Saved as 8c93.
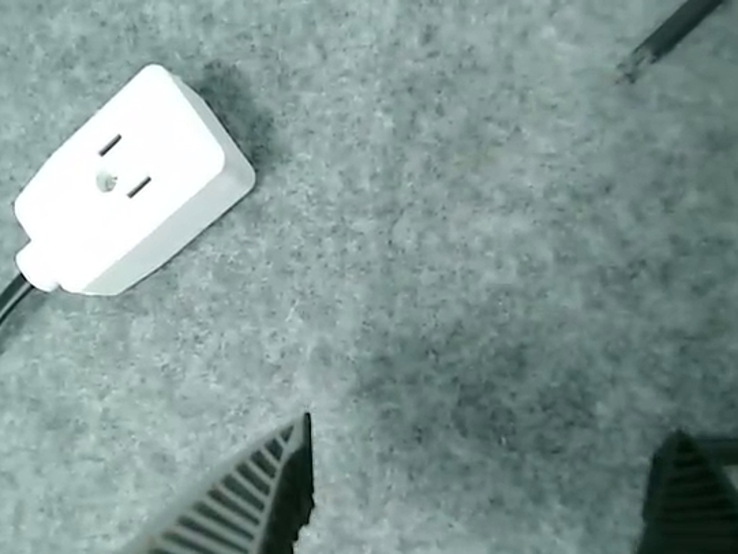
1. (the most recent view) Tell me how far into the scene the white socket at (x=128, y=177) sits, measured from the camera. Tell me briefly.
About 10.9 centimeters from the camera.
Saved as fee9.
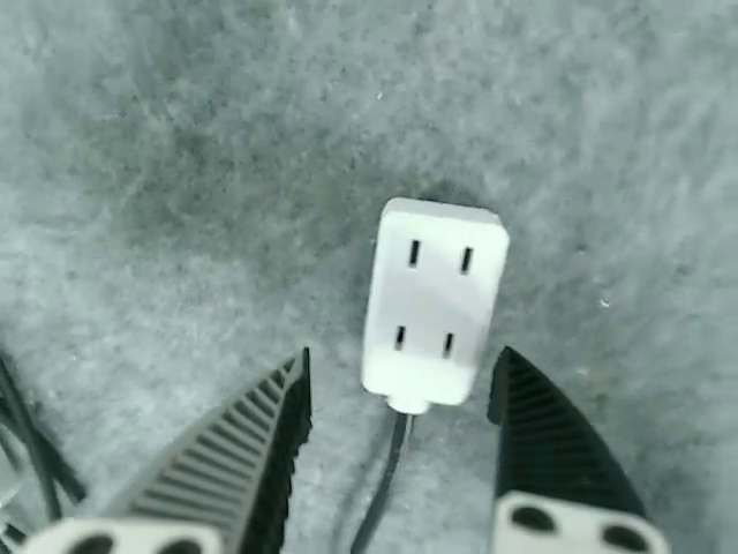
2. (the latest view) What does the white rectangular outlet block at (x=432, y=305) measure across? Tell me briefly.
Around 2.9 centimeters across.
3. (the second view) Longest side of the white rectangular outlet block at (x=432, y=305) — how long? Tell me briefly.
Approximately 5.4 centimeters.
